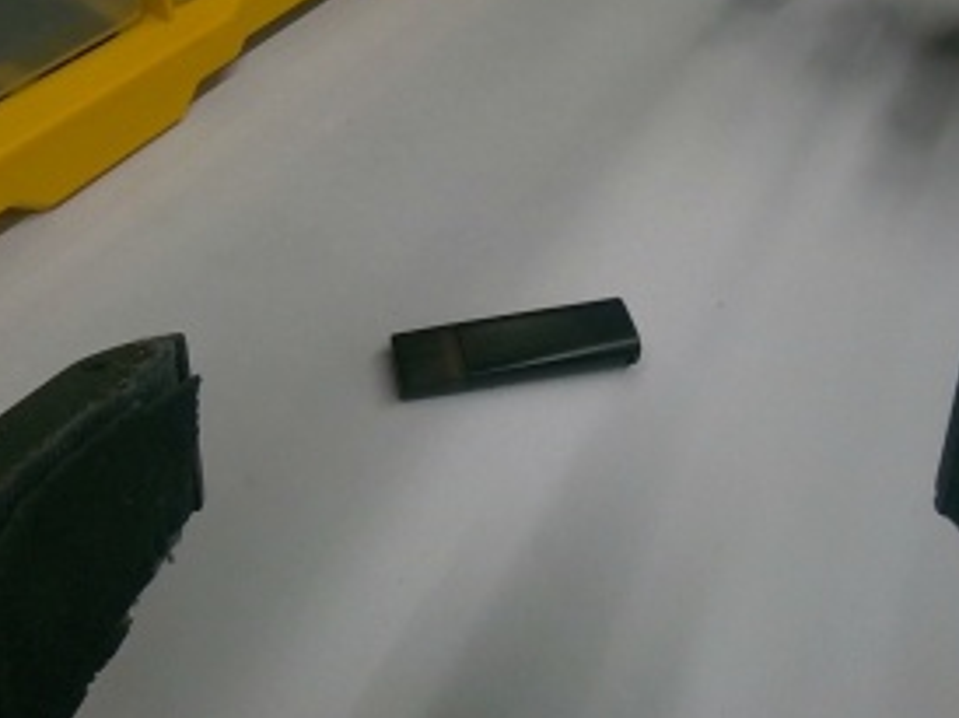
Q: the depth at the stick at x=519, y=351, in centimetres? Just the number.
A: 18.5
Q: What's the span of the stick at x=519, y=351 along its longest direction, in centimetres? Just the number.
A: 6.1
